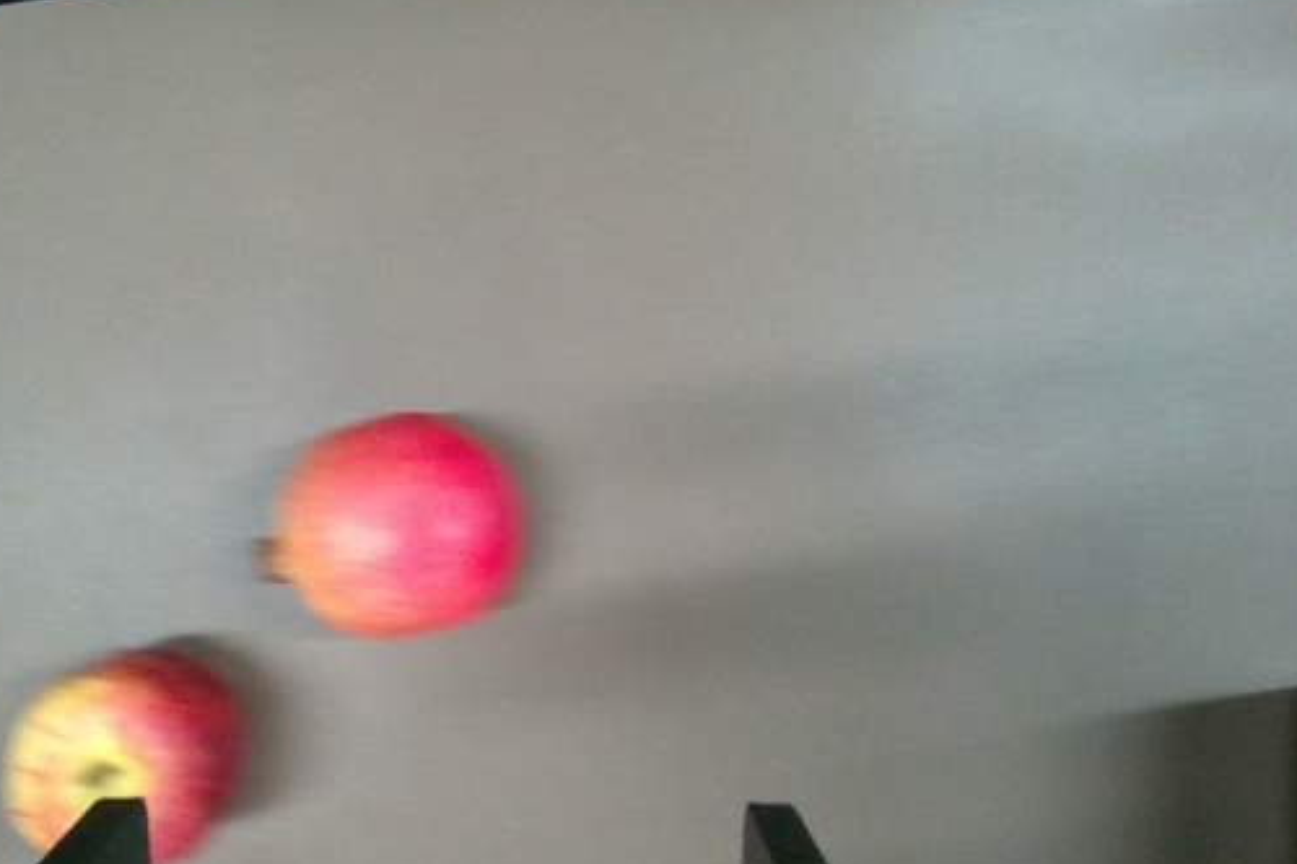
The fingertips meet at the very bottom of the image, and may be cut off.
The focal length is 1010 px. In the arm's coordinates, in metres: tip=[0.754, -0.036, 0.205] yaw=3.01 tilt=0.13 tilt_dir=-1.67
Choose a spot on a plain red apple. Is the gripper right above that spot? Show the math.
Plain red apple: pixel (146, 725)
Where the gripper would land: (486, 669)
Gap right in the picture ~ -0.104 m
Gap up in the picture ~ -0.007 m
Picture right, in the arm's axes = (cos(yaw), sin(yaw)) = (cos(3.01), sin(3.01)) = (-0.991, 0.131)
Picture up, in the arm's axes = (-sin(yaw), cos(yaw)) = (-0.131, -0.991)
Move = gap right * picture right + gap up * picture up = -0.104 * (-0.991, 0.131) + (-0.007) * (-0.131, -0.991) = (0.104, -0.007) m
Target = tip + move = (0.754, -0.036) + (0.104, -0.007) = (0.858, -0.043) m
Distance to move = sqrt(0.104**2 + (-0.007)**2) = 0.104 m
Lined up (within 0.02 m)? 0.104 >= 0.02, so no
